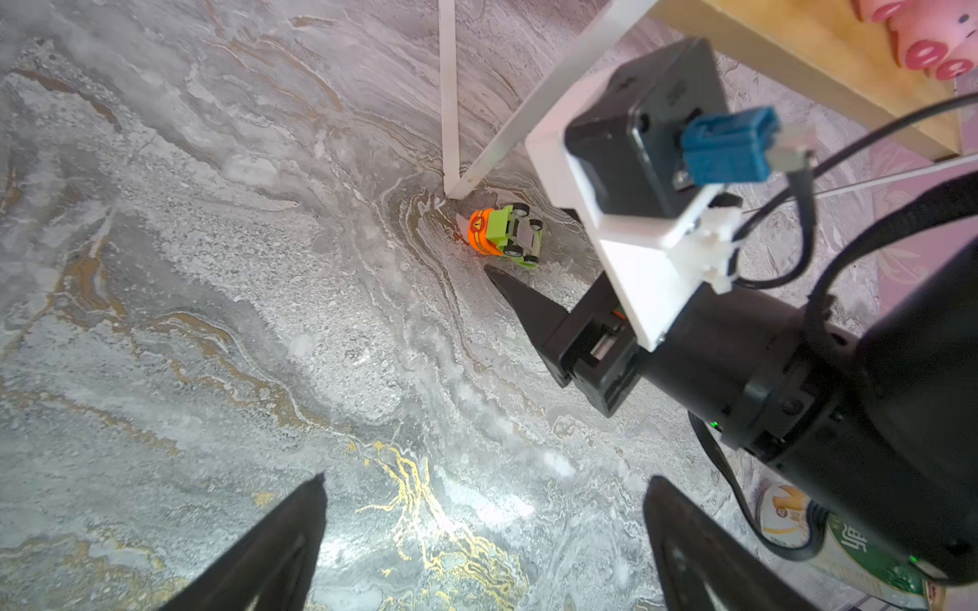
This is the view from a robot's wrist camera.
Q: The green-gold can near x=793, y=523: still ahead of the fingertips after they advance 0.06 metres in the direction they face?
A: Yes
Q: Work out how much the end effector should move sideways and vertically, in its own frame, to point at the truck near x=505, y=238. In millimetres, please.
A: The sideways and vertical offset from the gripper's axis to the truck near x=505, y=238 is 13 millimetres to the right and 23 millimetres up.
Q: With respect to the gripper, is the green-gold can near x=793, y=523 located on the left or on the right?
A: Looks like right.
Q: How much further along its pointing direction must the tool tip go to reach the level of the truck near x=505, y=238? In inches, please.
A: Something like 5.8 inches.
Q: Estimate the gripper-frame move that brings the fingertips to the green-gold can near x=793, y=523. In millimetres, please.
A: Shift 306 millimetres to the right, 250 millimetres down and 147 millimetres forward.
